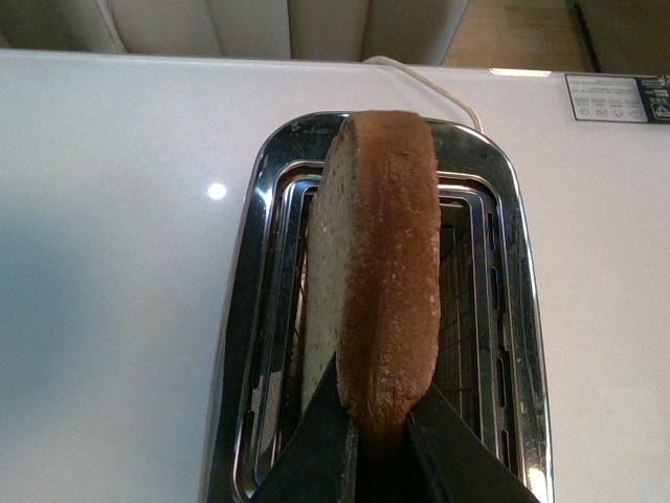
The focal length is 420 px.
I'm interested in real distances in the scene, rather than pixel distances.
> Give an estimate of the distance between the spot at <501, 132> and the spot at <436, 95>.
Approx. 3.6 in
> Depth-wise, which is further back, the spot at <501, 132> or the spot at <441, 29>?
The spot at <441, 29>
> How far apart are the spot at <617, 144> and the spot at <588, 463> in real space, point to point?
Approx. 14.3 in
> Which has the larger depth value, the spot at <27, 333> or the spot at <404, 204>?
The spot at <27, 333>
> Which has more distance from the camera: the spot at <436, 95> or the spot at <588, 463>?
The spot at <436, 95>
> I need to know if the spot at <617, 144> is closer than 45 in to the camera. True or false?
True
